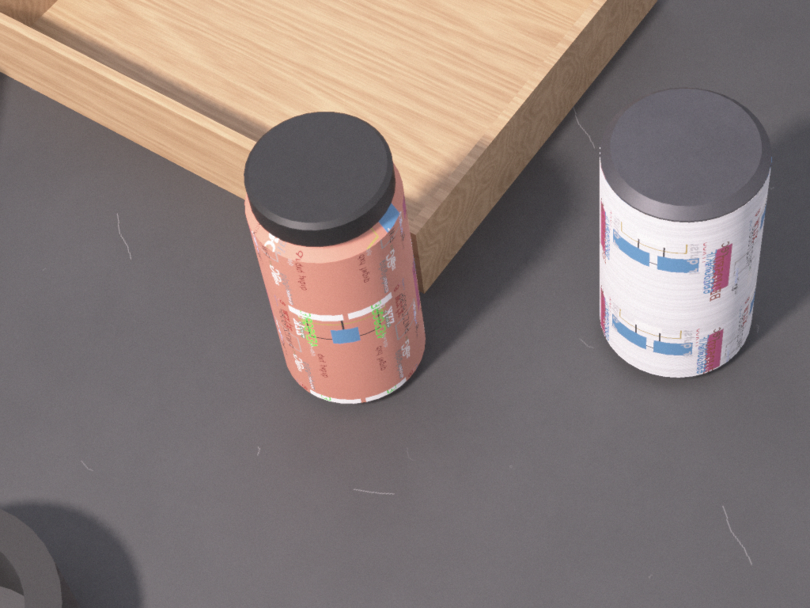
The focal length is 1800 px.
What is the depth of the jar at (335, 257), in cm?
71.8
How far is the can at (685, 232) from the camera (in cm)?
70.7
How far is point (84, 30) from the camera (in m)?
0.922
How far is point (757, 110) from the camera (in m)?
0.857
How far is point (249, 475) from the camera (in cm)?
77.1
